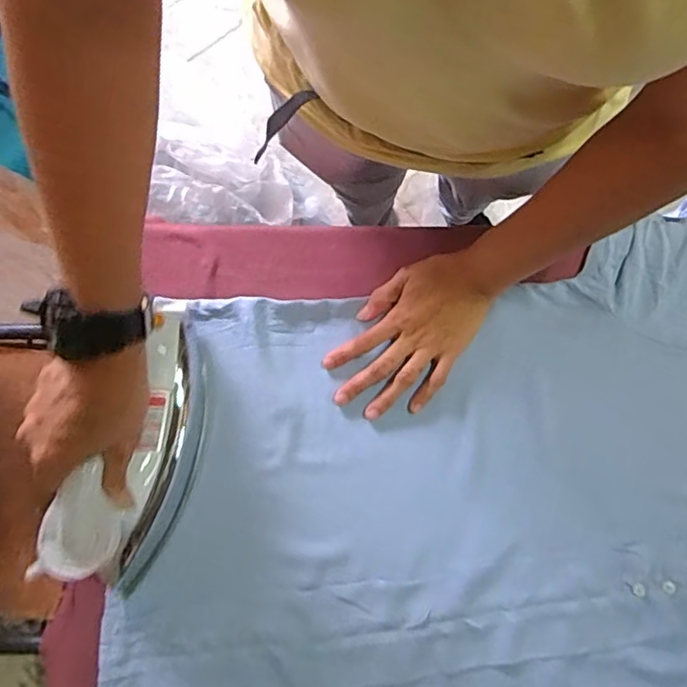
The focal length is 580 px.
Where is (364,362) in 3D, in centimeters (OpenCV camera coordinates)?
(2.3, 1.3, 55.6)

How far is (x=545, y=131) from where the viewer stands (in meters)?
0.414

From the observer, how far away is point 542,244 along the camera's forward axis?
0.453 metres

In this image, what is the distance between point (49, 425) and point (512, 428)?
37.9cm

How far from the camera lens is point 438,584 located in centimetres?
53.2

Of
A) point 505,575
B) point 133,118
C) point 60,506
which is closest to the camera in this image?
point 133,118

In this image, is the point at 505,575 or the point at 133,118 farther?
the point at 505,575

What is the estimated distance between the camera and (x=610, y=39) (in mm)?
227

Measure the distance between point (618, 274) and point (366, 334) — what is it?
0.840 feet

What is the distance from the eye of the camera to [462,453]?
54.6 centimetres

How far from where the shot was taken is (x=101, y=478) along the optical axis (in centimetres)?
45.4

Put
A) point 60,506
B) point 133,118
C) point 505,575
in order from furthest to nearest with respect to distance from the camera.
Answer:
point 505,575
point 60,506
point 133,118

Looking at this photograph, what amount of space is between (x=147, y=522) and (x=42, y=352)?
0.224 m

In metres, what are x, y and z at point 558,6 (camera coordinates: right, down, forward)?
(0.091, -0.142, 0.218)

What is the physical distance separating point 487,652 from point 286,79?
523 mm

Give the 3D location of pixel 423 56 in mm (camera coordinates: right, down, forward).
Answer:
(43, -154, 287)

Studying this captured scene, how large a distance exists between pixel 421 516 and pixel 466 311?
18.8cm

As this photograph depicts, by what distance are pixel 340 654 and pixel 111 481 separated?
243 millimetres

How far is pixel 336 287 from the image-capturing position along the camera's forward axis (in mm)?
576

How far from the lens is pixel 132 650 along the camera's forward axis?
543 millimetres

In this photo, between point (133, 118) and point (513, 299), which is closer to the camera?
point (133, 118)

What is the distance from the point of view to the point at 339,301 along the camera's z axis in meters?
0.566

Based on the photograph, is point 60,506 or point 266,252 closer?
point 60,506
